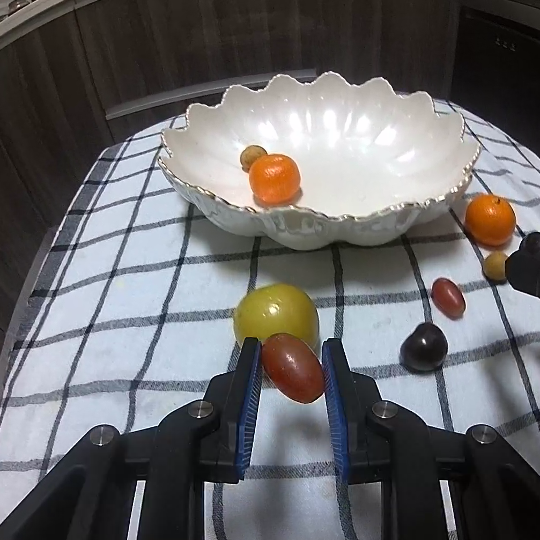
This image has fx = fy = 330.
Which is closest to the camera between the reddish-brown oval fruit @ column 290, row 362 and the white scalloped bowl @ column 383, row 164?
The reddish-brown oval fruit
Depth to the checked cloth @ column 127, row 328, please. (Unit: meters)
About 0.210 meters
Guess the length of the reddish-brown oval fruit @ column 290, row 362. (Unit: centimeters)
About 2.8 centimeters
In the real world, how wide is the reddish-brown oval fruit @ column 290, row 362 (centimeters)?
About 1.7 centimeters
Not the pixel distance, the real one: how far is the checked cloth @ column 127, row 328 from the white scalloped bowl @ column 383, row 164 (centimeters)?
About 28.2 centimeters
